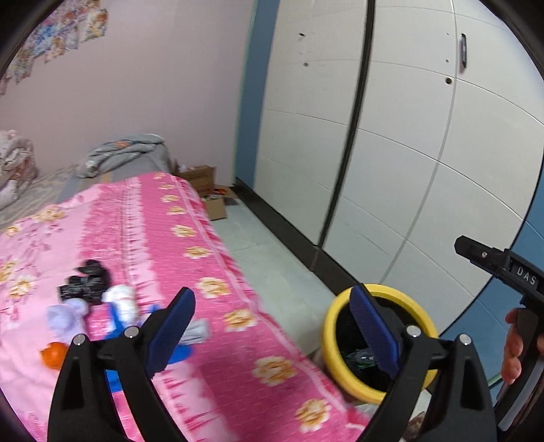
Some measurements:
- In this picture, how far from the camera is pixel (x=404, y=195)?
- Roughly 640 mm.
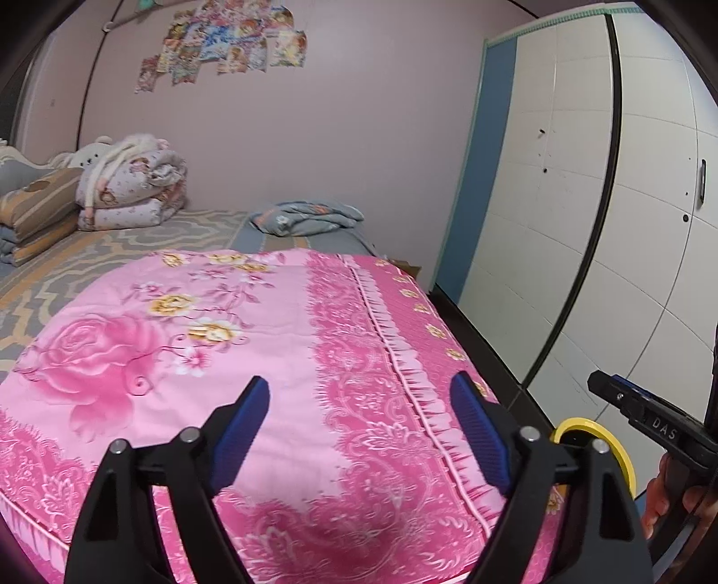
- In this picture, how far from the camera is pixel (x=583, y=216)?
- Roughly 766 mm.
